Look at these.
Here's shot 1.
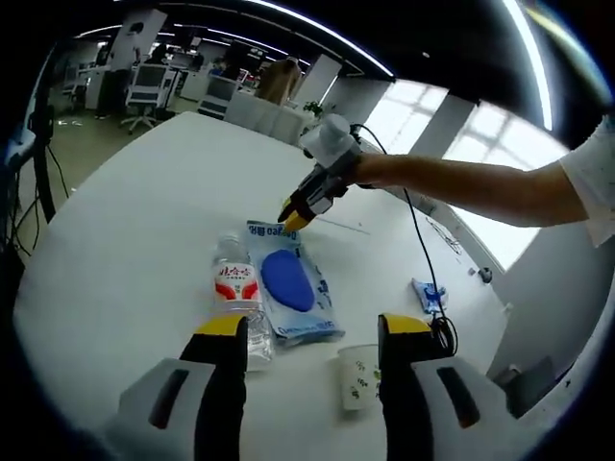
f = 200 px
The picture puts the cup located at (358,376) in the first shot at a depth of 0.6 feet.
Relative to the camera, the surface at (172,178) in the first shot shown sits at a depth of 1.1 feet.
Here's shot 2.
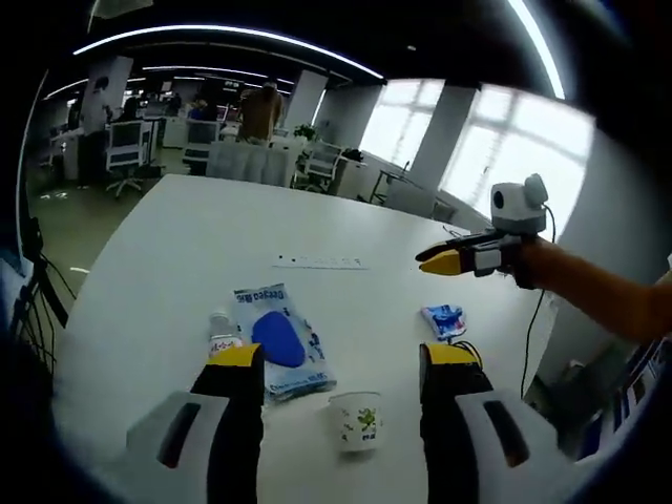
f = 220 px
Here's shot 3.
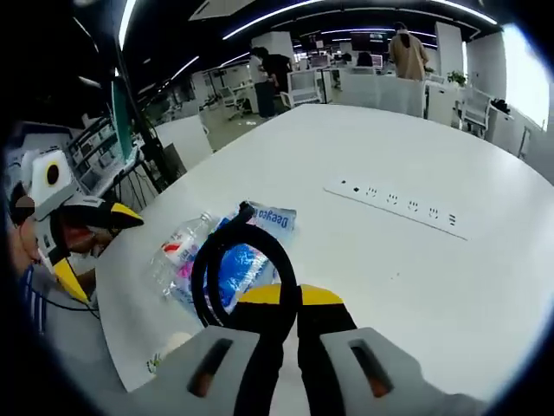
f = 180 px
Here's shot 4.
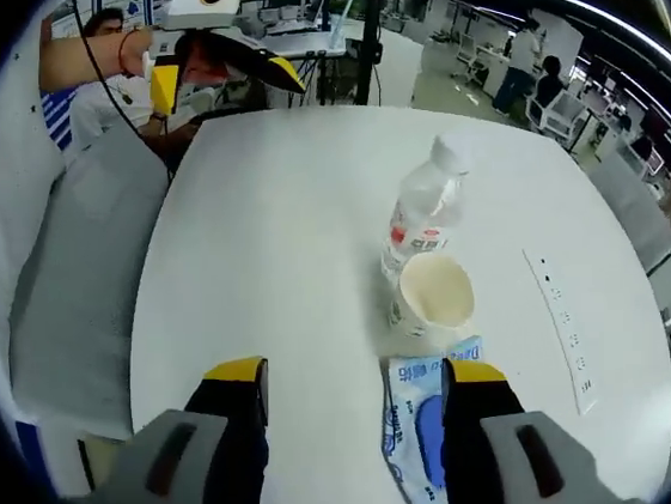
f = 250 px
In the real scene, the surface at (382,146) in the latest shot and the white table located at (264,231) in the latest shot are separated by 0.9 feet, point to point.
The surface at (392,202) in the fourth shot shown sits 1.2 feet from the camera.
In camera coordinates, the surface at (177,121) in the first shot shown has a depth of 1.8 feet.
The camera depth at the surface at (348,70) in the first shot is 15.4 feet.
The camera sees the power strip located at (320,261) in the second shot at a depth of 1.9 feet.
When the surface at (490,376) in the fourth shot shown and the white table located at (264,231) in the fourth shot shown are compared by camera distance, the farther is the white table located at (264,231) in the fourth shot shown.
